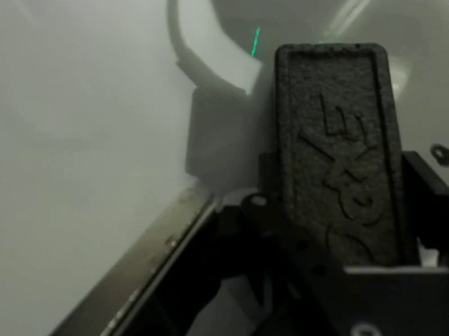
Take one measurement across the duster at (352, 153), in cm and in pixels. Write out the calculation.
Physical size ≈ 4.7 cm
Edge pixels: (280, 165), (399, 146)
Size in the image = √((399 − 280)² + (165 − 146)²) = 121 px
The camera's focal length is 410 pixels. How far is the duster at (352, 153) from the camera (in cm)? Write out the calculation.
Depth = focal length × physical size ÷ size in the image = 410 × 4.7 ÷ 121 = 15.9 cm
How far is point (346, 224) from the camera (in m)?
0.14
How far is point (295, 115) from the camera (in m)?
0.16
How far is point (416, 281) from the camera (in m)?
0.09
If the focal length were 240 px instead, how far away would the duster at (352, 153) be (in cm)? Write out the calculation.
Depth = focal length × physical size ÷ size in the image = 240 × 4.7 ÷ 121 = 9.3 cm
